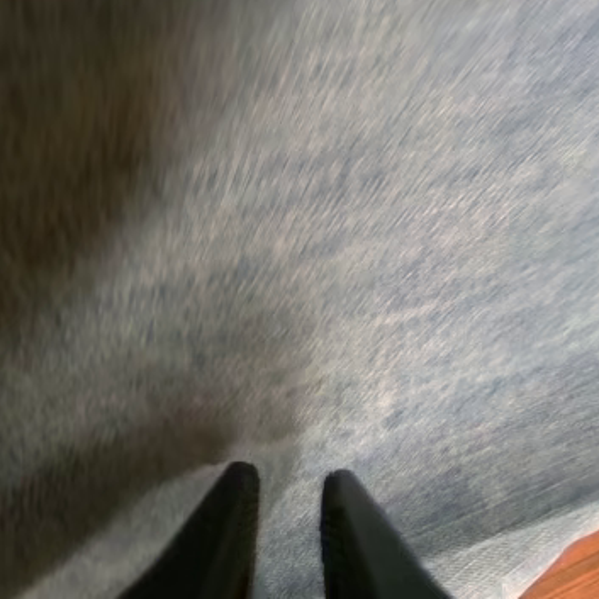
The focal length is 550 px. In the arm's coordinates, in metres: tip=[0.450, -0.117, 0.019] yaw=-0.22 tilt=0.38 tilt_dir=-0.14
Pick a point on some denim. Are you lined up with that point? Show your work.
Denim: pixel (399, 235)
Going straight down, the gripper lands at: (253, 424)
Gap right in the image ≈ 0.032 m
Gap up in the image ≈ 0.037 m
Image right, in the arm's axes = (cos(yaw), sin(yaw)) = (cos(-0.22), sin(-0.22)) = (0.976, -0.218)
Image up, in the arm's axes = (-sin(yaw), cos(yaw)) = (0.218, 0.976)
Move = gap right · image right + gap up · image up = 0.032 · (0.976, -0.218) + 0.037 · (0.218, 0.976) = (0.039, 0.029) m
New position = tip + move = (0.450, -0.117) + (0.039, 0.029) = (0.489, -0.088) m
Length of the move = √(0.039² + 0.029²) = 0.049 m
Lined up (within 0.02 m)? 0.049 ≥ 0.02, so no
